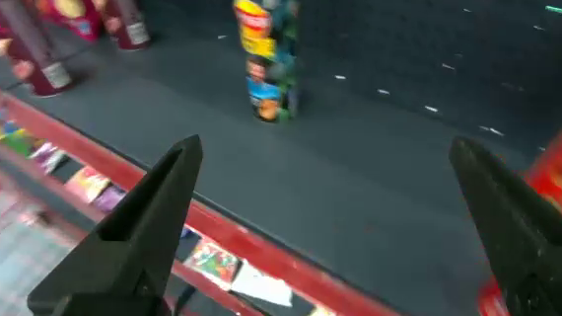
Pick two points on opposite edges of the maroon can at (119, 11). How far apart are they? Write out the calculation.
Physical size ~ 5.9 cm
Edge pixels: (102, 18), (136, 6)
Size in pixels = sqrt((136 - 102)**2 + (18 - 6)**2) = 36 px
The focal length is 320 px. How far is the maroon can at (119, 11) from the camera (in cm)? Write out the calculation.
Depth = focal length * physical size / size in pixels = 320 * 5.9 / 36 = 52.4 cm
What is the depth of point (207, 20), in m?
0.602
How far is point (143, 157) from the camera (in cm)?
42.7
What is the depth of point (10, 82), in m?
0.532
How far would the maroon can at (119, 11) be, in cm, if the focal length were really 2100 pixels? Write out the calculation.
Depth = focal length * physical size / size in pixels = 2100 * 5.9 / 36 = 344.2 cm
